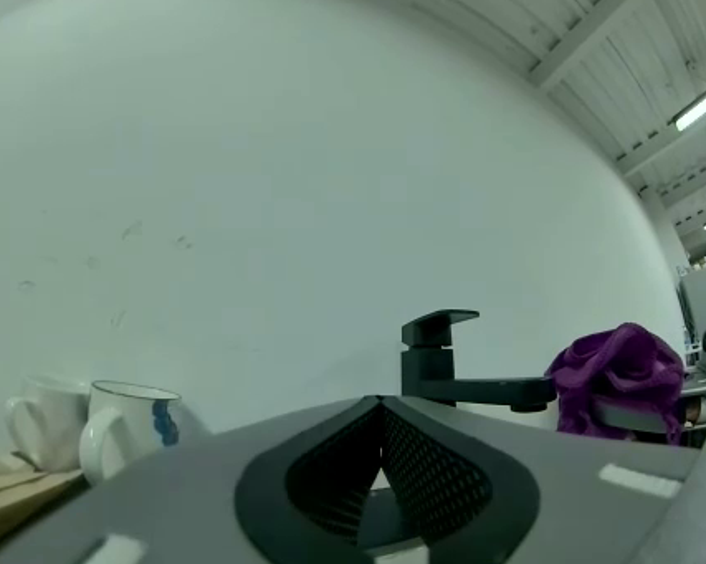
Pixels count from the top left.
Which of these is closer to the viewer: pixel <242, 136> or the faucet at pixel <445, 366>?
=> the faucet at pixel <445, 366>
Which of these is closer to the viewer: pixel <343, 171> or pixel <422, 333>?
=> pixel <422, 333>
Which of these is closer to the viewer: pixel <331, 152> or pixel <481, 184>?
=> pixel <331, 152>
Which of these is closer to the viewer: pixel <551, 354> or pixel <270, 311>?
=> pixel <270, 311>
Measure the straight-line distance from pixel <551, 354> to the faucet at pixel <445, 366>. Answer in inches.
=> about 13.0 inches
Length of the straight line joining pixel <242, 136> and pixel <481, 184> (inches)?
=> about 18.6 inches
